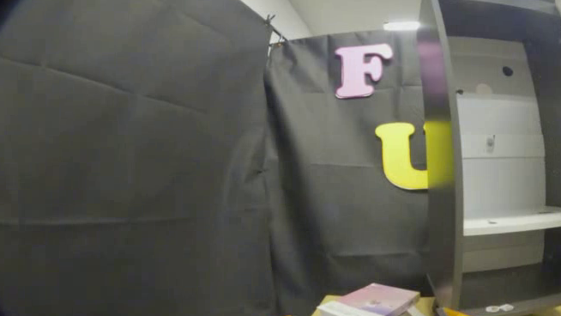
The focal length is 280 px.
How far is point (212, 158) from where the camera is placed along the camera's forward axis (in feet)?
3.414

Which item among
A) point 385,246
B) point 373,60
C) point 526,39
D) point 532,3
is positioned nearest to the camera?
point 532,3

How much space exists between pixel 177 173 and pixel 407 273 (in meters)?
0.988

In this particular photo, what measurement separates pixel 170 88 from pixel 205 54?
0.277 metres

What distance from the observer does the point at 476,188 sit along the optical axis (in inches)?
25.01

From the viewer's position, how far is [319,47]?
57.31 inches

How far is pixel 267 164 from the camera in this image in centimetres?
128.6

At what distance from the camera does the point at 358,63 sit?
4.445 feet

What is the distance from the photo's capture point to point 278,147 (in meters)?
1.309

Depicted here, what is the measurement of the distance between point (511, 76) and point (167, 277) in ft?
4.413

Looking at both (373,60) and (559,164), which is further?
(373,60)

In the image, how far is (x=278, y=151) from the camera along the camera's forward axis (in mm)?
1305

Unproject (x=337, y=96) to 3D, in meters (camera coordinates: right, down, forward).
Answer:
(0.272, -0.351, 1.320)

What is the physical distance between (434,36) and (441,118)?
0.721 feet

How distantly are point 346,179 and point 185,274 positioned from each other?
78.6 centimetres

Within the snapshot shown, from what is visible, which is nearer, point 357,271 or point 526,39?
point 526,39

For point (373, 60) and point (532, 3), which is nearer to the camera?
point (532, 3)

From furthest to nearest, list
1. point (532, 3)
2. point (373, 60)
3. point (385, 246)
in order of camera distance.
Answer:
point (373, 60), point (385, 246), point (532, 3)

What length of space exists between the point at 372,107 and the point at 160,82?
945 mm

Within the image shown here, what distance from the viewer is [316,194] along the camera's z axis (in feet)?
3.888

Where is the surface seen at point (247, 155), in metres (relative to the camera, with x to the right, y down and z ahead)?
(-0.148, -0.012, 1.215)

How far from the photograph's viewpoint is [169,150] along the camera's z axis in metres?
0.882

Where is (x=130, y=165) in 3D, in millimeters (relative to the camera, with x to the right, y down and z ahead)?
(-464, 16, 750)
